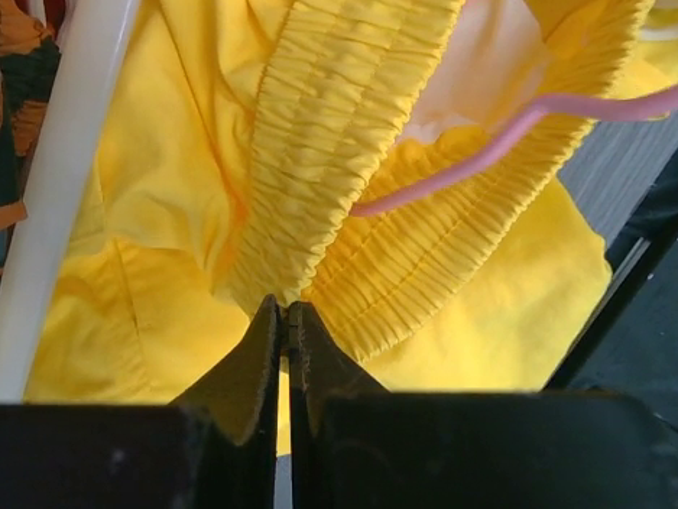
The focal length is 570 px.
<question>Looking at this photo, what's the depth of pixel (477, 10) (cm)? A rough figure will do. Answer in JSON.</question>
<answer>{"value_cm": 19}</answer>
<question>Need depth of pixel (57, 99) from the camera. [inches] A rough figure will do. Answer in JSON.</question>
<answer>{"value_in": 5}</answer>
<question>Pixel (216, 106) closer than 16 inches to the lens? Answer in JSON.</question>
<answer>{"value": true}</answer>
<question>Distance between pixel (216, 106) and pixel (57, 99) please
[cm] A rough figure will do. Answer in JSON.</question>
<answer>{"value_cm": 5}</answer>
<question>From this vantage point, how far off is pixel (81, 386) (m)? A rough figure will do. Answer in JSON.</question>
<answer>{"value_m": 0.21}</answer>
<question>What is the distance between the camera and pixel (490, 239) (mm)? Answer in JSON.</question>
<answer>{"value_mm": 170}</answer>
